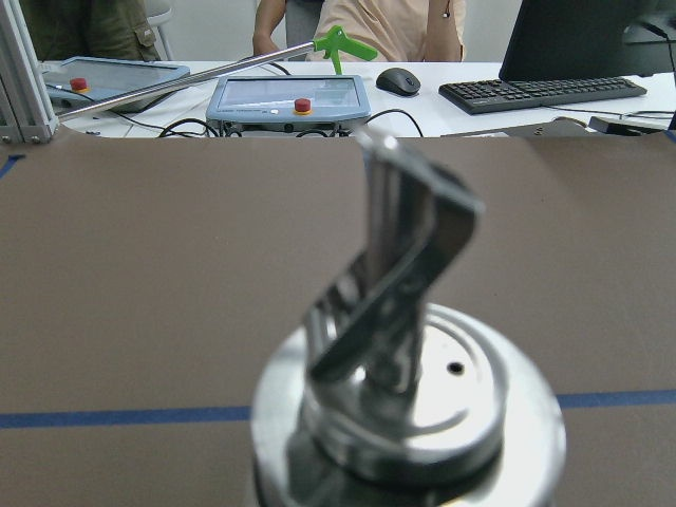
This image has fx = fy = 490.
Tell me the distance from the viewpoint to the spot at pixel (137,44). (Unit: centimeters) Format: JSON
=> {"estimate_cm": 154.0}
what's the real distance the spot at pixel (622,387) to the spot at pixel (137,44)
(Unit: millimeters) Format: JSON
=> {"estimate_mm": 1648}
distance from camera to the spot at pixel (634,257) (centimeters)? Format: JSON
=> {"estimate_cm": 43.2}
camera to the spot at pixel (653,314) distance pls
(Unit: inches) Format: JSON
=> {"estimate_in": 14.7}
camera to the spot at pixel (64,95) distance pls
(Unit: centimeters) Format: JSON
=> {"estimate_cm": 91.1}
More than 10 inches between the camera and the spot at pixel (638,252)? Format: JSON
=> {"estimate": true}
